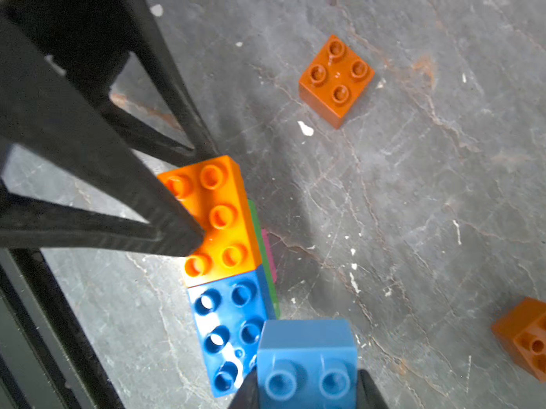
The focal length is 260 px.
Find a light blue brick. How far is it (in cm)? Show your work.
Location: (306, 366)
Edges: (259, 394), (355, 394)
Span in the image = 355 - 259 = 96 px
Real span ≈ 3.0 cm
Depth = focal length · real span / span in the image = 260 · 3.0 / 96 = 8.1 cm
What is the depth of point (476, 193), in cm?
17.1
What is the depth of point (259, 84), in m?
0.167
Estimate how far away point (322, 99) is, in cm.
14.9
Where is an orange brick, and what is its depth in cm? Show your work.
Location: (335, 79)
Edges: (311, 64), (357, 98)
Span in the image = √((357 - 311)² + (98 - 64)²) = 57 px
Real span ≈ 3.1 cm
Depth = focal length · real span / span in the image = 260 · 3.1 / 57 = 14.1 cm
